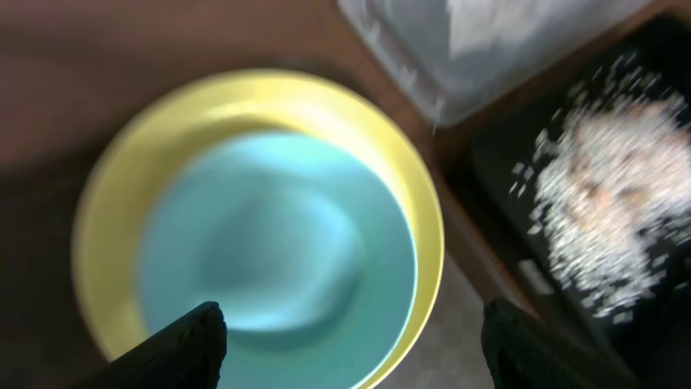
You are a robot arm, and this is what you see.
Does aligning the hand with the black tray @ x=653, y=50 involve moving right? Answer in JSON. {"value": true}
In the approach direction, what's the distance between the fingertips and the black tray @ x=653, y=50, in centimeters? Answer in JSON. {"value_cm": 26.9}
